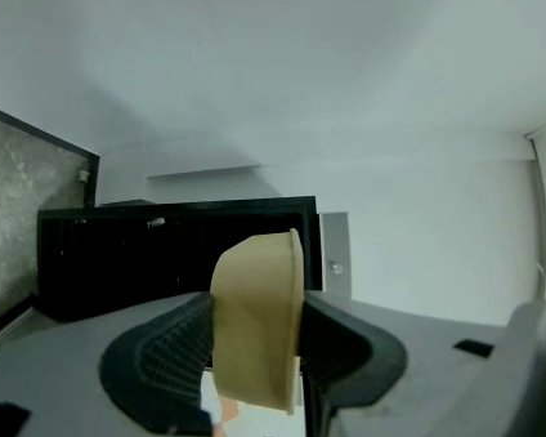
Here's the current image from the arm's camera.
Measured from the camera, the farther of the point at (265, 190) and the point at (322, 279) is the point at (265, 190).
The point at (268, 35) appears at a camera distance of 312 millimetres.
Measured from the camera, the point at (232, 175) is 764 millimetres away.
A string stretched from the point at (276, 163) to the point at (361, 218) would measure 404 millimetres.
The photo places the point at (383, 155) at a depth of 728 millimetres.
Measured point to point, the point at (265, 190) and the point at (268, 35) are 532 millimetres apart.
